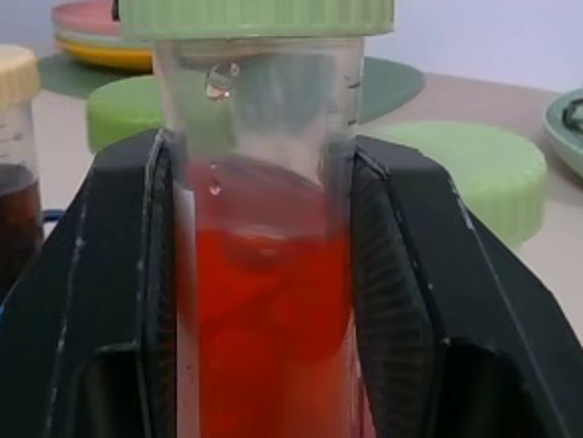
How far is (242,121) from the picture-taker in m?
0.091

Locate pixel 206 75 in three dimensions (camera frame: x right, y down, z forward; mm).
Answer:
(-10, -17, 90)

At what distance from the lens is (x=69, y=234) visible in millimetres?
79

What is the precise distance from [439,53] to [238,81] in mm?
544

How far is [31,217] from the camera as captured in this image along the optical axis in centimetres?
22.7

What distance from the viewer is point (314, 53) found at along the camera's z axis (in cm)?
9.0

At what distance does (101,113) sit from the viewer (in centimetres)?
14.9

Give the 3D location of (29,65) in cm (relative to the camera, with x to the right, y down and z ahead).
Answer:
(-7.3, -4.3, 21.1)

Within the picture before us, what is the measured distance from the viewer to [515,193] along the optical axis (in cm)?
12.1

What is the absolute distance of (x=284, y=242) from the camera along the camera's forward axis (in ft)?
0.314

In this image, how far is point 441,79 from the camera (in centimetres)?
60.2

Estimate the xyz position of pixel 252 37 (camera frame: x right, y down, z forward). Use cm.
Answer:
(-0.4, -2.0, 8.5)

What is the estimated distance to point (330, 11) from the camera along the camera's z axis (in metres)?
0.085

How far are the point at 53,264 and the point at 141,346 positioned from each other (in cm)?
1.3
